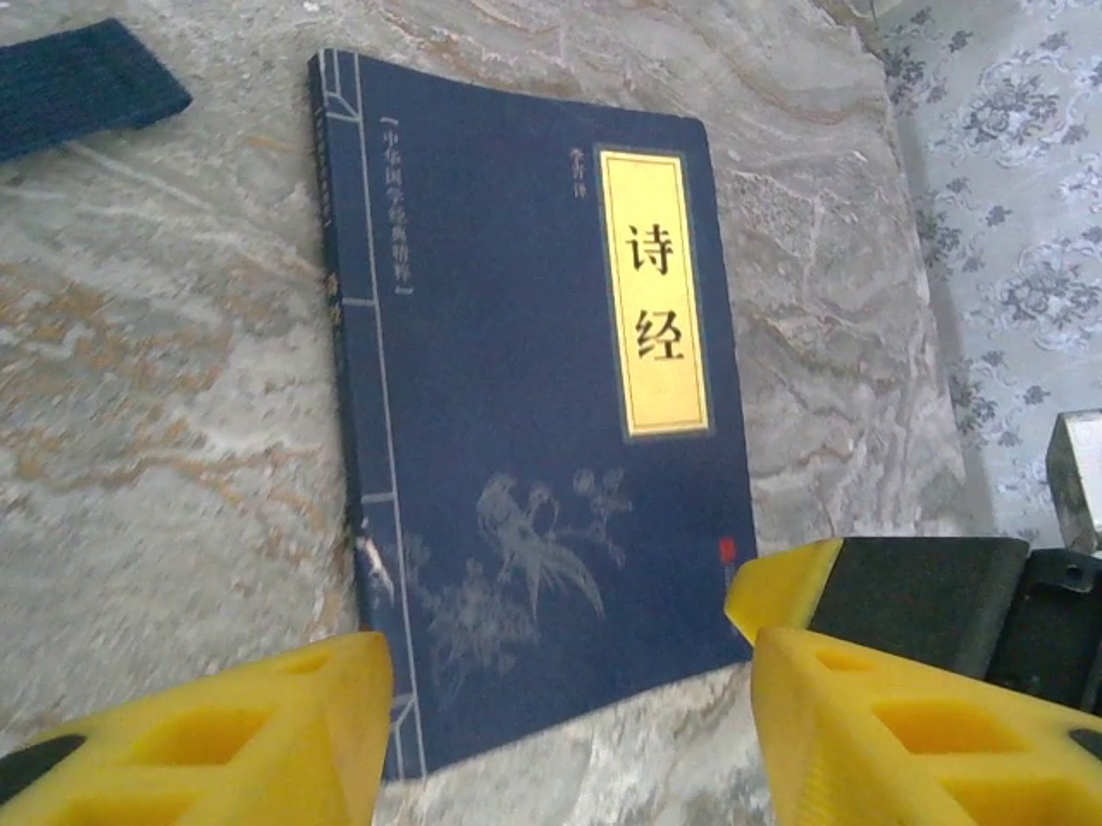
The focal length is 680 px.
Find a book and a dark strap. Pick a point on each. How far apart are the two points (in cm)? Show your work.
Book: pixel (553, 517), depth ~ 19.6 cm
Dark strap: pixel (74, 85), depth ~ 14.7 cm
Gap in the image plane ~ 14.7 cm
Depth gap = 19.6 - 14.7 = 4.9 cm
Total distance = sqrt(gap in the image plane**2 + depth gap**2) = sqrt(14.7**2 + 4.9**2) = 15.5 cm
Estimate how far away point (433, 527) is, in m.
0.176
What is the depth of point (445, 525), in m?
0.178
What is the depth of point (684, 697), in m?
0.230
